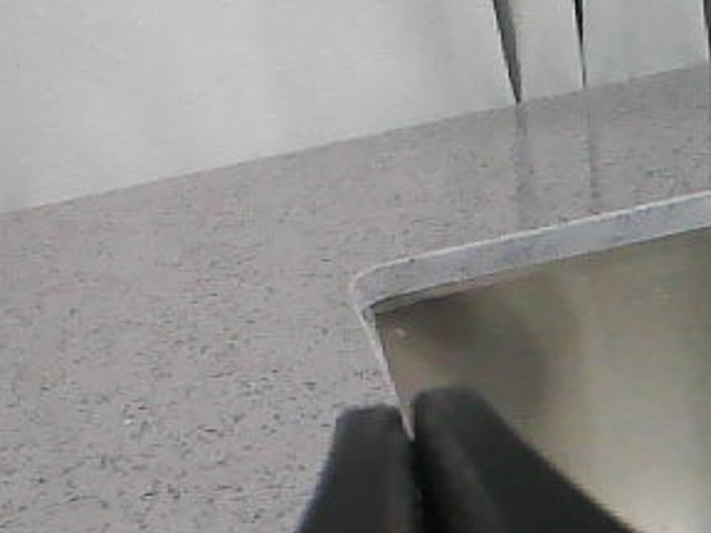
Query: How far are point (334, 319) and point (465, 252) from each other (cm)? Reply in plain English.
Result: The real-world distance between point (334, 319) and point (465, 252) is approximately 7.1 cm.
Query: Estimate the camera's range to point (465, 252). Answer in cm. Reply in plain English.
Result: Seen from the camera, point (465, 252) lies at a depth of 48.0 cm.
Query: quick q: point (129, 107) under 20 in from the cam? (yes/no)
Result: no
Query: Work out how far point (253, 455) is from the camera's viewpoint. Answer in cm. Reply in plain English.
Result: Point (253, 455) is at a depth of 35.3 cm.
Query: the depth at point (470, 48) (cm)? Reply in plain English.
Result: Seen from the camera, point (470, 48) lies at a depth of 65.2 cm.
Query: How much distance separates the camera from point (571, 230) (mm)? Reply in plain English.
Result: In camera coordinates, point (571, 230) has a depth of 483 mm.
